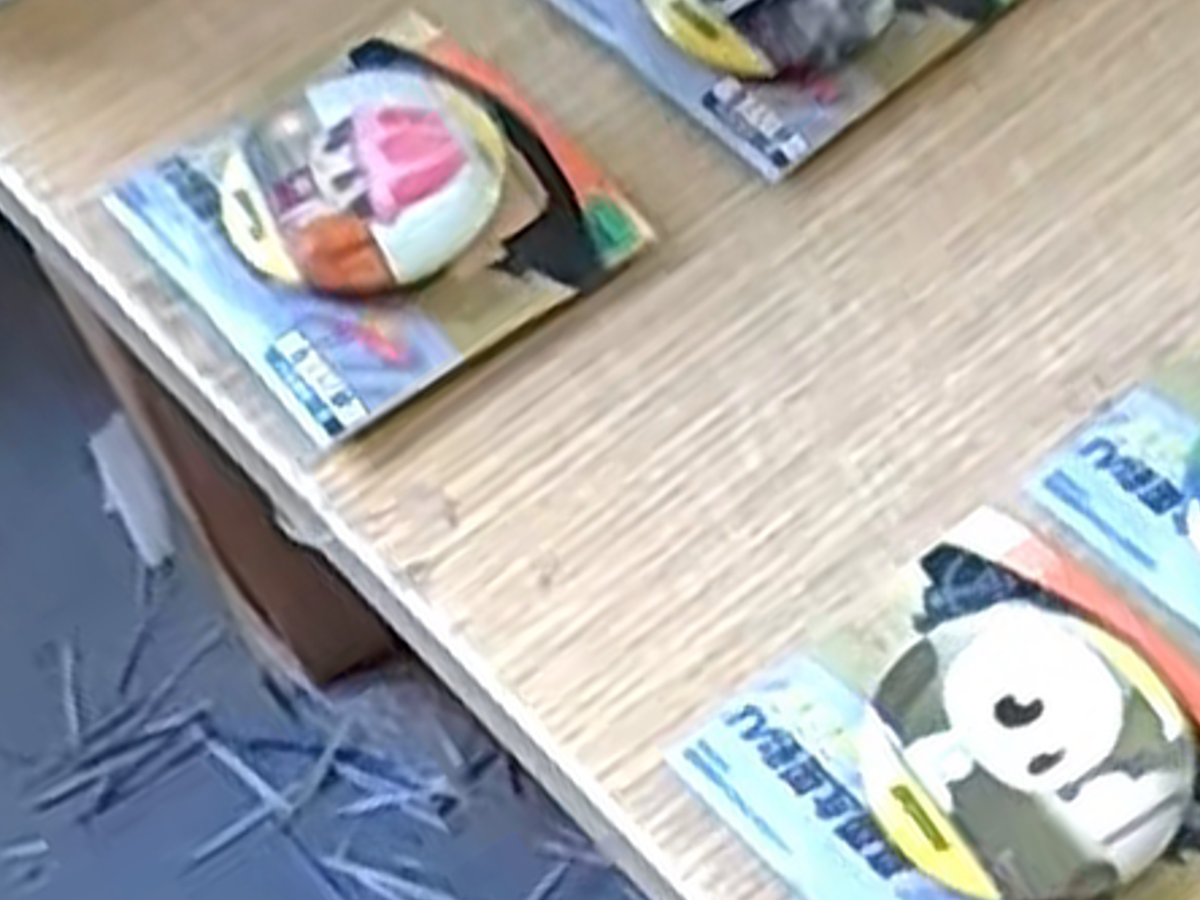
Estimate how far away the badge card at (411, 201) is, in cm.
43.2
